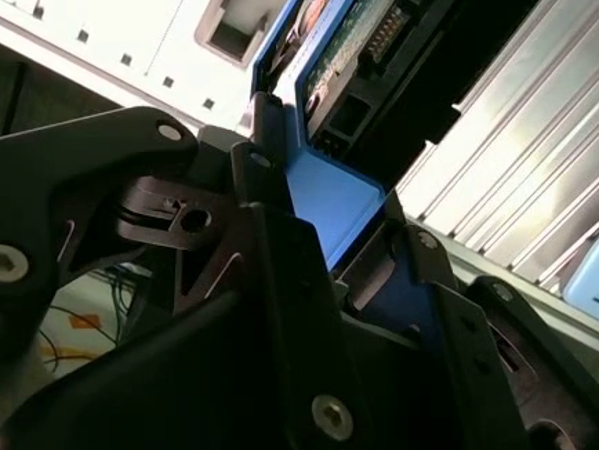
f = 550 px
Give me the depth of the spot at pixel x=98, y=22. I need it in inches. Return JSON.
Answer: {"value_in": 17.3}
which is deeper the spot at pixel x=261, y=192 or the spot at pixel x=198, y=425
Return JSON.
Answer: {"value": "spot at pixel x=261, y=192"}
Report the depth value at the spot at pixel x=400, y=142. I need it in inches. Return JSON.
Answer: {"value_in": 5.2}
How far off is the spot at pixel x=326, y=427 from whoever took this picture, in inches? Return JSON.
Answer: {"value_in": 2.7}
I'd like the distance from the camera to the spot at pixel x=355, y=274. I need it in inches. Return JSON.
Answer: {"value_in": 5.3}
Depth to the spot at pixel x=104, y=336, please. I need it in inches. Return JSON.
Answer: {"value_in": 61.6}
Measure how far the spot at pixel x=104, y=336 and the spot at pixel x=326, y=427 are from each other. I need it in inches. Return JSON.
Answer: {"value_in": 64.0}
